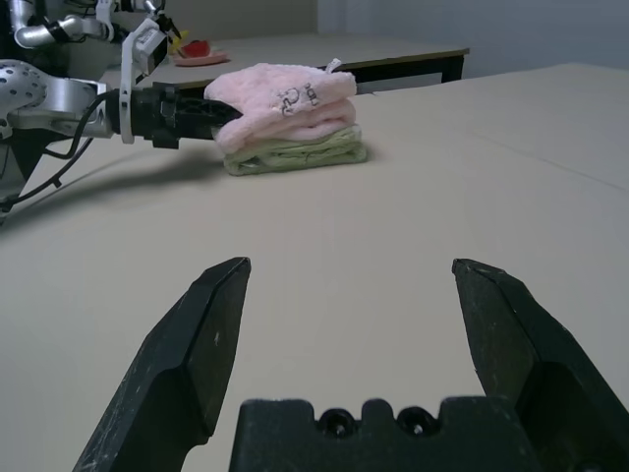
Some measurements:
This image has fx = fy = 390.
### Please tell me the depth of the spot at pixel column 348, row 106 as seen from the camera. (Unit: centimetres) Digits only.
47.7

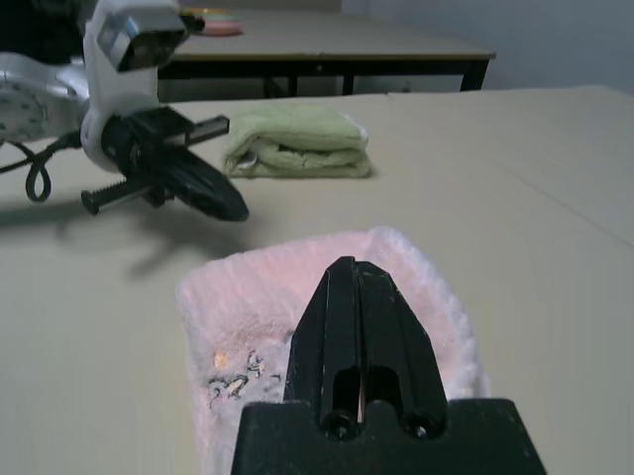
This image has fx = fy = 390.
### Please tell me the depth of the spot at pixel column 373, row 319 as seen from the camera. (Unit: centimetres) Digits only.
9.2

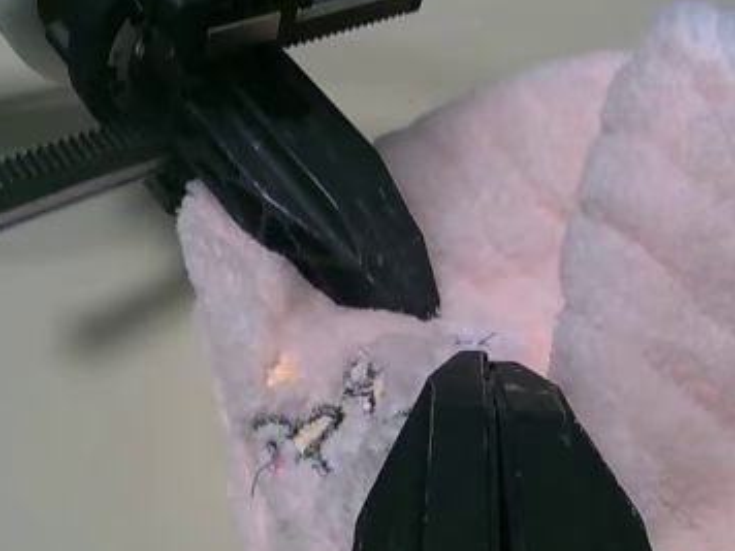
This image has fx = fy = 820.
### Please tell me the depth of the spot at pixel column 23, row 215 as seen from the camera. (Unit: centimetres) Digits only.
18.6

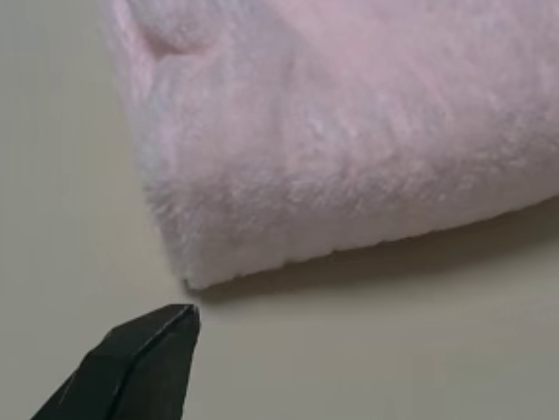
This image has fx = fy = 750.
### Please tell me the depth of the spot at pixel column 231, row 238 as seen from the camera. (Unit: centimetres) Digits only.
17.6

